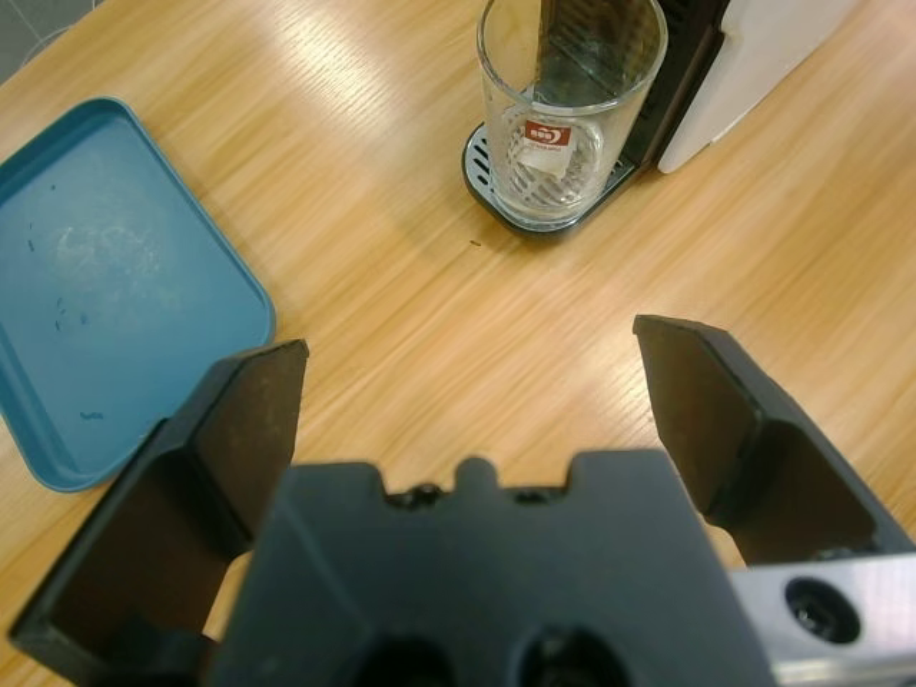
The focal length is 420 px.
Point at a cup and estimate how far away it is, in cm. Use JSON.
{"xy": [567, 65], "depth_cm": 22.5}
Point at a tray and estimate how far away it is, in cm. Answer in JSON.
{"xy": [125, 289], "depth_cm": 27.0}
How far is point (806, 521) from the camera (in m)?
0.068
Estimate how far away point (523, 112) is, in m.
0.163
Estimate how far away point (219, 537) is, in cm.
8.2
